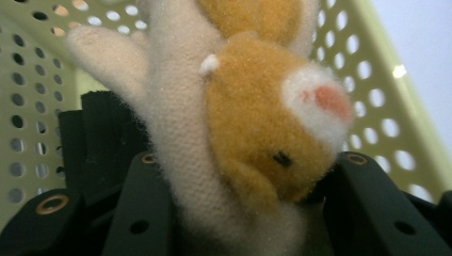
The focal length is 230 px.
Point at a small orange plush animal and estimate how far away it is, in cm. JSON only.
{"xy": [279, 115], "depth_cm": 6.3}
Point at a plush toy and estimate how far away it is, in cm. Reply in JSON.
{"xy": [145, 65], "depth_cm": 8.1}
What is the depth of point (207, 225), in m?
0.06
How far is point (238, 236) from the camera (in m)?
0.07
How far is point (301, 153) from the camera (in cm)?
6.2
